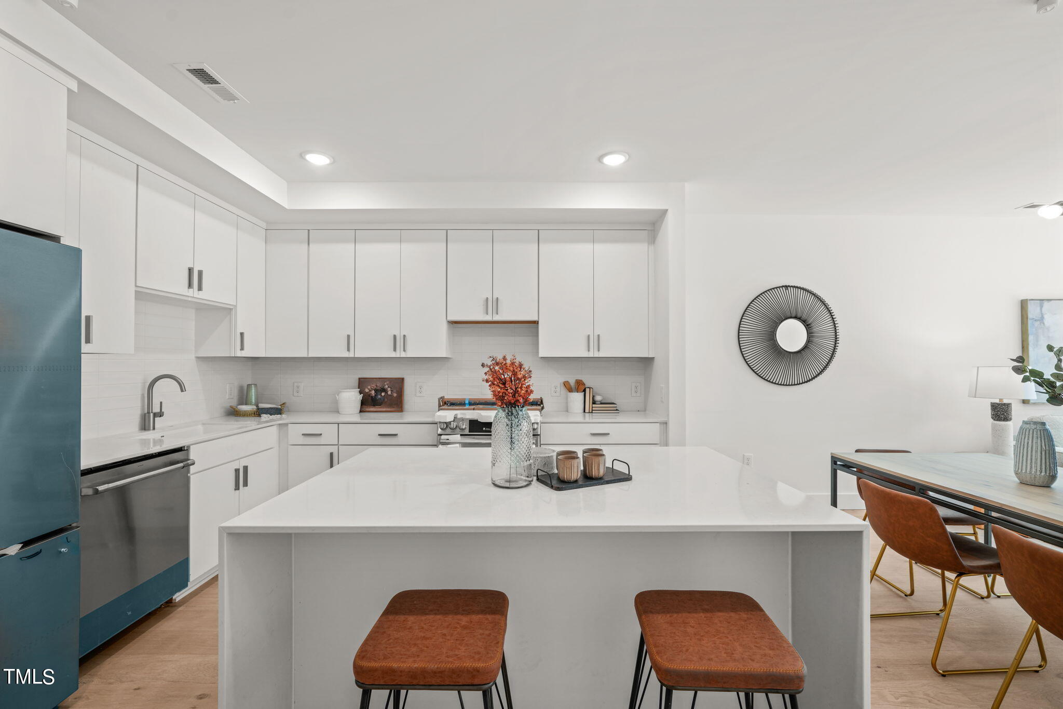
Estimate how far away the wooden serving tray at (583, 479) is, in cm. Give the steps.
Edges: (536, 480), (632, 476)
Actual span ≈ 32.4 cm
Span in pixels = sqrt((632 - 536)^2 + (480 - 476)^2) = 96 px
Focal length ≈ 530 px
Depth = focal length * actual span / span in pixels = 530 * 32.4 / 96 = 178.9 cm
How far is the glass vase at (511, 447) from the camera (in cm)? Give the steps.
Edges: (512, 407), (511, 488)
Actual span ≈ 26.3 cm
Span in pixels = sqrt((512 - 511)^2 + (488 - 407)^2) = 81 px
Depth = focal length * actual span / span in pixels = 530 * 26.3 / 81 = 172.1 cm
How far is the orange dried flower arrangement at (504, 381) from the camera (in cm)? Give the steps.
Edges: (482, 379), (531, 379)
Actual span ≈ 15.2 cm
Span in pixels = 531 - 482 = 49 px
Depth = focal length * actual span / span in pixels = 530 * 15.2 / 49 = 164.4 cm
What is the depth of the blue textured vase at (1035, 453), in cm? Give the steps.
Edges: (1035, 420), (1035, 485)
Actual span ≈ 29.3 cm
Span in pixels = 485 - 420 = 65 px
Depth = focal length * actual span / span in pixels = 530 * 29.3 / 65 = 238.9 cm
